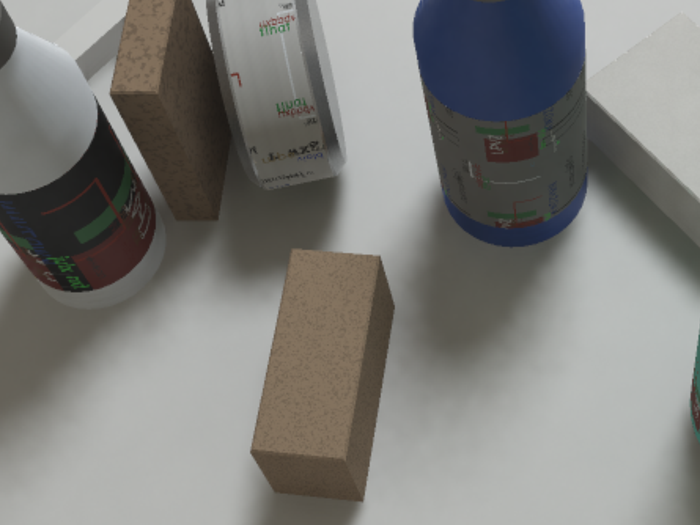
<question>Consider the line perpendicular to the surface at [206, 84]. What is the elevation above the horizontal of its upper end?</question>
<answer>0 degrees.</answer>
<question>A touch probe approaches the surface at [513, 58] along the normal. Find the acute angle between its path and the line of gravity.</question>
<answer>64 degrees.</answer>
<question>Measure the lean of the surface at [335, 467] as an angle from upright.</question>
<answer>1 degree.</answer>
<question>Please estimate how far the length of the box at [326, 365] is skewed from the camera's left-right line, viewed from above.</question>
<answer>81 degrees.</answer>
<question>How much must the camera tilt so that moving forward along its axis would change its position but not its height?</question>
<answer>62 degrees.</answer>
